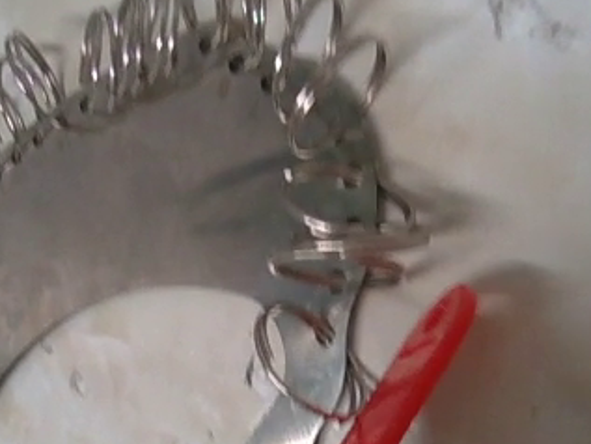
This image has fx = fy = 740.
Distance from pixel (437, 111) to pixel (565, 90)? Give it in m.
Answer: 0.021 m
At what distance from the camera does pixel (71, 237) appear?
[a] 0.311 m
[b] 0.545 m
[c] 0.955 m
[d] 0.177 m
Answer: d
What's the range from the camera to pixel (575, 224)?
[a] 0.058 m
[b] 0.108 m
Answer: b
